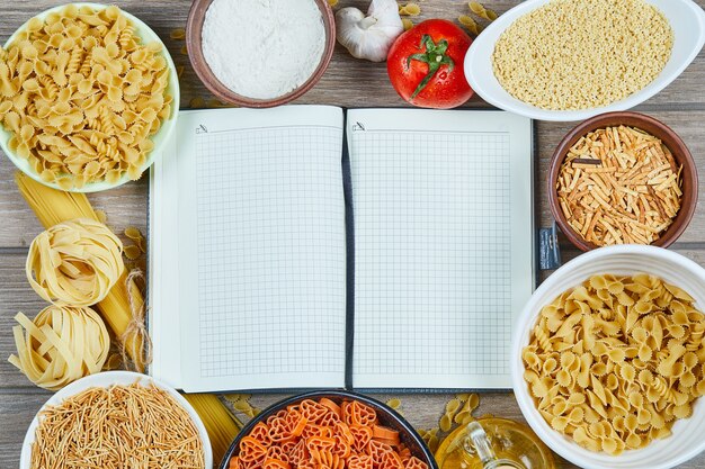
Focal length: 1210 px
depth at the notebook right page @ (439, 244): 91.7 cm
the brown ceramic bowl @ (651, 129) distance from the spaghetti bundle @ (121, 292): 41.1 cm
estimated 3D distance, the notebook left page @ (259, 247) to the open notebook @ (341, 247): 6.2 cm
